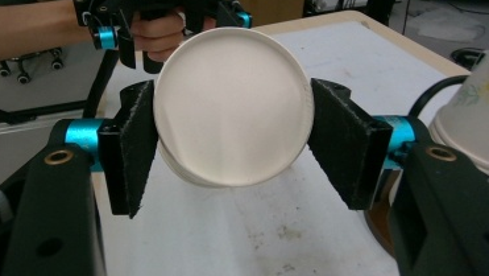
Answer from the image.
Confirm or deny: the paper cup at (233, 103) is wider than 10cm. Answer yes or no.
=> no
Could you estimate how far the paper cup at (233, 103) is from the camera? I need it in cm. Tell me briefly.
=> Measured from the camera, the paper cup at (233, 103) is 9.9cm away.
